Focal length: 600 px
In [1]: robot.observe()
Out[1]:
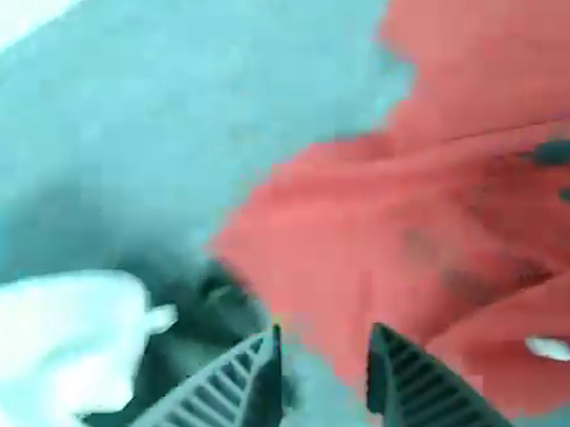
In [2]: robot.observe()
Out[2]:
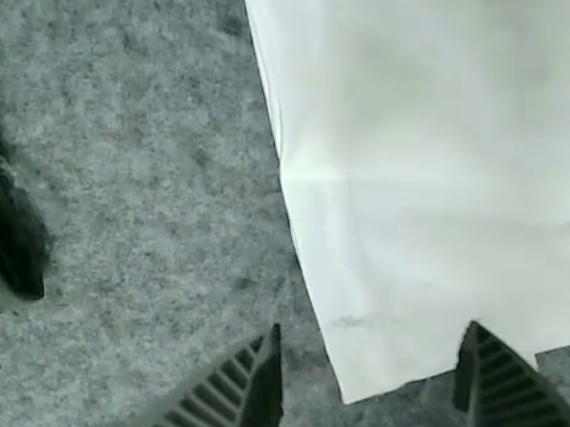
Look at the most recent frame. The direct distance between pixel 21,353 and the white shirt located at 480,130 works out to 0.156m.
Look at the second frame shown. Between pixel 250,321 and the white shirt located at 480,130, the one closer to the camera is the white shirt located at 480,130.
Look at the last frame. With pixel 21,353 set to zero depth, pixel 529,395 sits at -0.099m.
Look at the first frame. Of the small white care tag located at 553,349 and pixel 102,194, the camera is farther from pixel 102,194.
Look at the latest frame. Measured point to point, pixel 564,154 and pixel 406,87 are 0.048m apart.
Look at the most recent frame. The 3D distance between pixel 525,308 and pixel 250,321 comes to 0.086m.
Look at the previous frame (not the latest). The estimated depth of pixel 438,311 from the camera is 0.284m.
